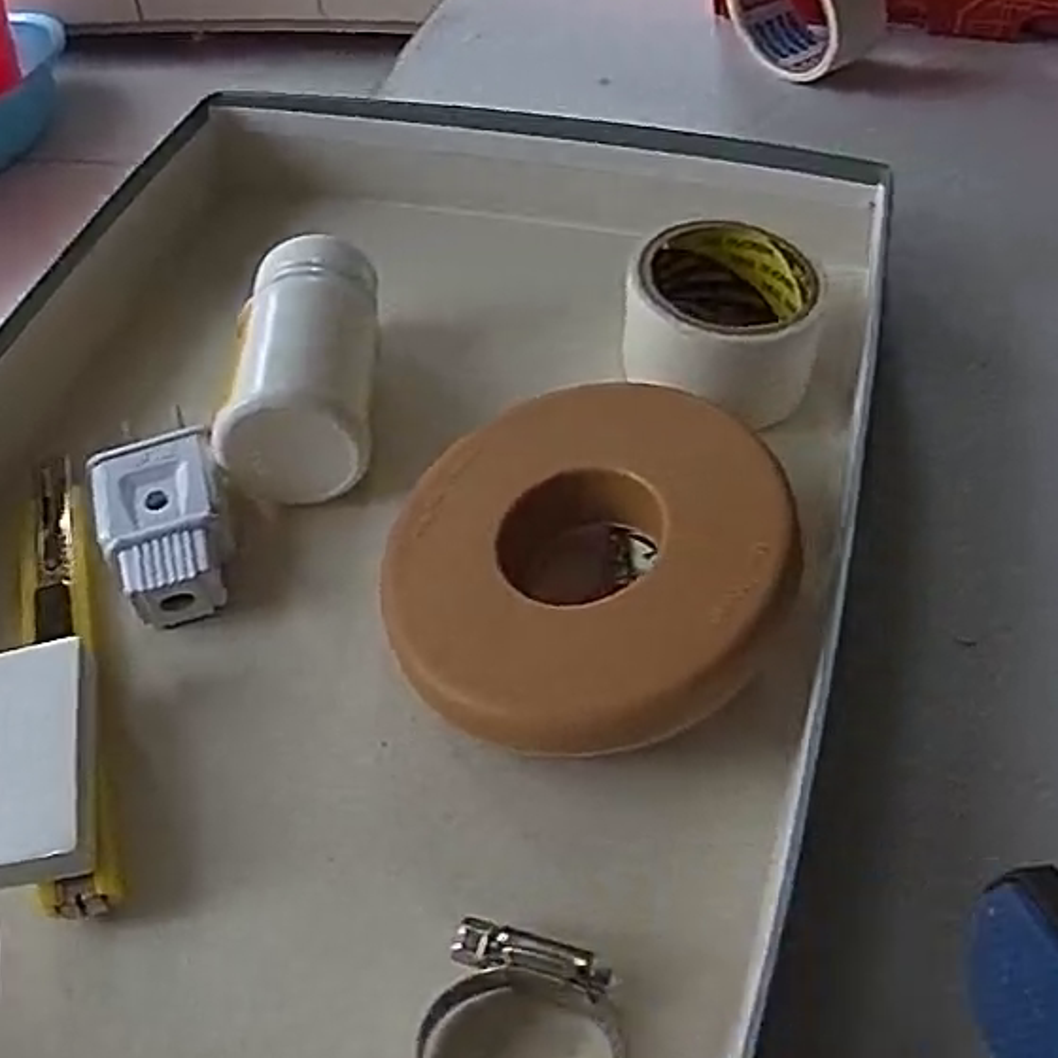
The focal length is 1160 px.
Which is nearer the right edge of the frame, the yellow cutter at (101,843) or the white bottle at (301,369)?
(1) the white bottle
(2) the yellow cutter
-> 1
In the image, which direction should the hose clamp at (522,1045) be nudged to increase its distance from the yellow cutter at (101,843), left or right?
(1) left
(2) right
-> 2
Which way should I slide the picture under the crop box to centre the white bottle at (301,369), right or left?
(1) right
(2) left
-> 1
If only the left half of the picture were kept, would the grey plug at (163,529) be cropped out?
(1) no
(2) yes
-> 1
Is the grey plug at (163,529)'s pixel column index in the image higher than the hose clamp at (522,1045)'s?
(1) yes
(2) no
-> 2
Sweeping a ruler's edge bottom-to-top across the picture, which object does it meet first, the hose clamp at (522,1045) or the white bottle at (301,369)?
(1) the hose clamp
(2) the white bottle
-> 1
